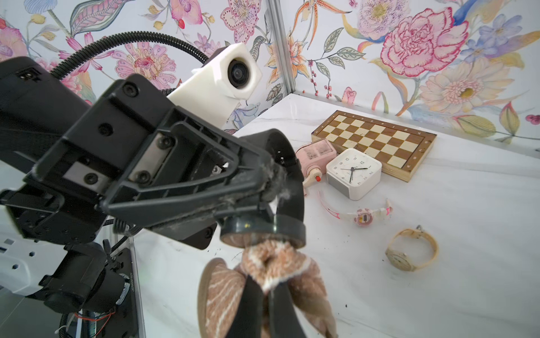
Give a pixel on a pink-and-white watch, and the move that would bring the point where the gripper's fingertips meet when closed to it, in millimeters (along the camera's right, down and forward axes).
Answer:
(362,216), offset (176, 39, 243)

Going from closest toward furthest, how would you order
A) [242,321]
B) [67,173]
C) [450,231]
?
[242,321]
[67,173]
[450,231]

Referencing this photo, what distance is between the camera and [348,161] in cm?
41.3

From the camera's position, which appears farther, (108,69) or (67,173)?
(108,69)

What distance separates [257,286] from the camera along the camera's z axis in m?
0.073

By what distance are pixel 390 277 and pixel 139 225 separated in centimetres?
34.3

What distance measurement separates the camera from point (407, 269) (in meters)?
0.281

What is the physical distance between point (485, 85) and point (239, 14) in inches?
26.38

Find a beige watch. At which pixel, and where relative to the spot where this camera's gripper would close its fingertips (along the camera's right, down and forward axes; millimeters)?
(409, 251), offset (231, 81, 204)

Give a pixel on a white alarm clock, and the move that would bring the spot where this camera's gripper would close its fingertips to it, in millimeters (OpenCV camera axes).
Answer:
(353, 172), offset (186, -31, 297)

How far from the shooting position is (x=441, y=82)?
0.431 meters

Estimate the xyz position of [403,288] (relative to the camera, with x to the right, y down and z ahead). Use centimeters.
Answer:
(20.1, 16.8, 27.1)

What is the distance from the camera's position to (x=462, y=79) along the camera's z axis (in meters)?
0.403

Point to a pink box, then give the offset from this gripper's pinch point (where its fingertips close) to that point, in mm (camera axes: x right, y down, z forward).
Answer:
(315,154), offset (118, -68, 338)

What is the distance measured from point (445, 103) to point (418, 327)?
0.448 metres

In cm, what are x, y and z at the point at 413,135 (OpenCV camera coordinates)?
(33.1, -5.4, 41.6)

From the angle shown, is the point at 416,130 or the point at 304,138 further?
the point at 304,138

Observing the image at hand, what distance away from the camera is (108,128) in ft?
0.306

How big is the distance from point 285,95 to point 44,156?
86.6 cm

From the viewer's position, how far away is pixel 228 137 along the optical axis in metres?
0.086

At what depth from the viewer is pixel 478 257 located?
27.0 cm
